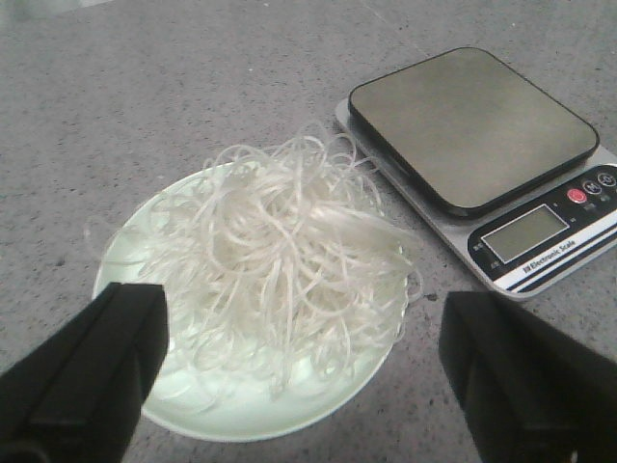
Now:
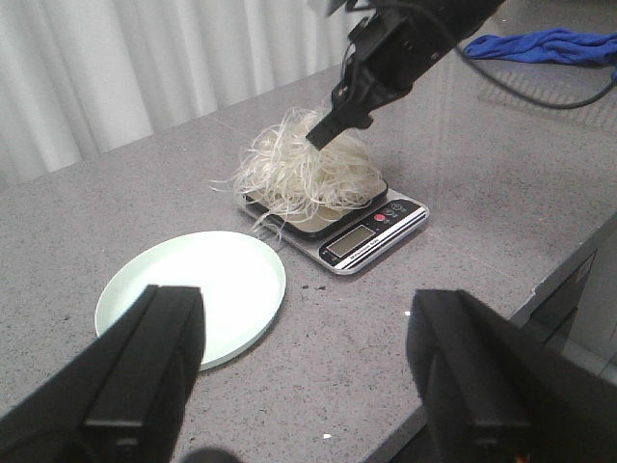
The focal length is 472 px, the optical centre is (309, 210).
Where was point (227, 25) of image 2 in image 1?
out of view
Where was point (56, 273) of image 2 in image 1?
[60, 176]
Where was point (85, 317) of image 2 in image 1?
[86, 268]
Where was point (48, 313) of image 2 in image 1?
[37, 246]
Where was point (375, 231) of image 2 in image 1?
[569, 224]
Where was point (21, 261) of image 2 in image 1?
[18, 145]
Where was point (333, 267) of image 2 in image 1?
[491, 282]
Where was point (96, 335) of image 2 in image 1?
hidden
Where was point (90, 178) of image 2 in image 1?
[131, 28]
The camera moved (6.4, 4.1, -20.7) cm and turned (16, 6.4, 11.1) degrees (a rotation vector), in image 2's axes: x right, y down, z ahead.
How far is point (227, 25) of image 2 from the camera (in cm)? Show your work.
Match in image 1: out of view, so can't triangulate
Depth ~ 84.9 cm
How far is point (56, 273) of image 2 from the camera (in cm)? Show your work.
Match in image 1: (60, 176)
Lens distortion: small
Corrected for the turn = (60, 176) rotated by (-16, -6.4, -11.1) degrees = (-11, 371)
Parallax in y = 371 - 273 = 98 px
Pixels from centre = 371 - 210 = 161 px
Depth = (focal length * move down - pixels from centre * move ahead) / parallax = (472 * 4.1 - 161 * (-20.7)) / 98 = (1935.2 - (-3332.7)) / 98 = 5267.9 / 98 = 53.8 cm
